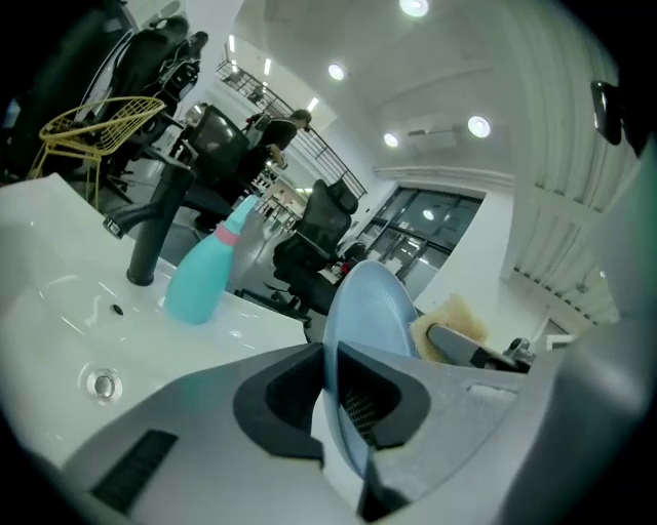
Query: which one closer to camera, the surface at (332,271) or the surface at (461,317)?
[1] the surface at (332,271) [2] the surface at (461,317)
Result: 2
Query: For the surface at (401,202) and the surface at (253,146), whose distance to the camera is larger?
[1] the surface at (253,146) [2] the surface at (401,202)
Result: 2
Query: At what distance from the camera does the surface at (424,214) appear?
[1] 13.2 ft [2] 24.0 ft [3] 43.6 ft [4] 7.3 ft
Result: 1
